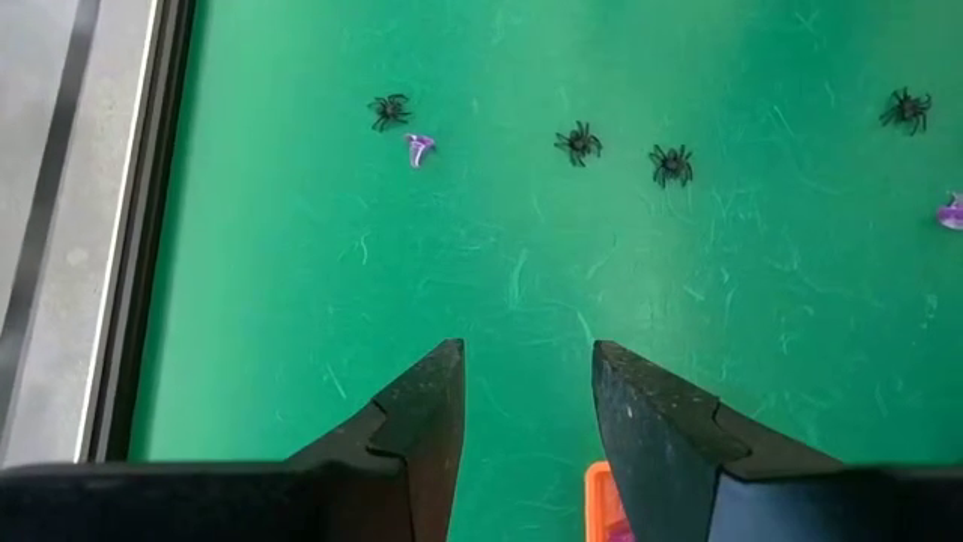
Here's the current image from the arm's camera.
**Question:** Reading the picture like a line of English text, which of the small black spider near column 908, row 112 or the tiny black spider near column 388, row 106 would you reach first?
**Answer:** The tiny black spider

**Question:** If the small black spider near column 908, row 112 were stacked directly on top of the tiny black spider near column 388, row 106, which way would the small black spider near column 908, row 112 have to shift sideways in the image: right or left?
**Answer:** Left

